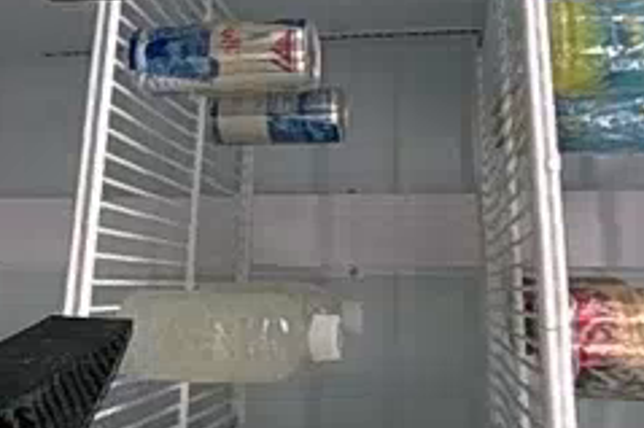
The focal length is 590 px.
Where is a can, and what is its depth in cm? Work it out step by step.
Location: (265, 119)
Edge pixels: (210, 121), (345, 114)
Apparent size = √((345 − 210)² + (121 − 114)²) = 135 px
Actual size ≈ 12.9 cm
Distance from the camera = focal length × actual size / apparent size = 590 × 12.9 / 135 = 56.4 cm
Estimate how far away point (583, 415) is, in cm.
62.7
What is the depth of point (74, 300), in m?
0.36
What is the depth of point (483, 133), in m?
0.67
